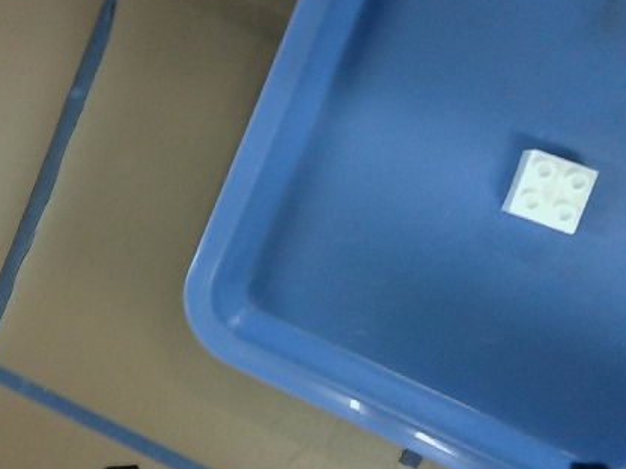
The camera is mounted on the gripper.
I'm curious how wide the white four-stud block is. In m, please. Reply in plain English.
Maybe 0.037 meters.
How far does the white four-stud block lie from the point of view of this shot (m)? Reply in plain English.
Roughly 0.347 meters.
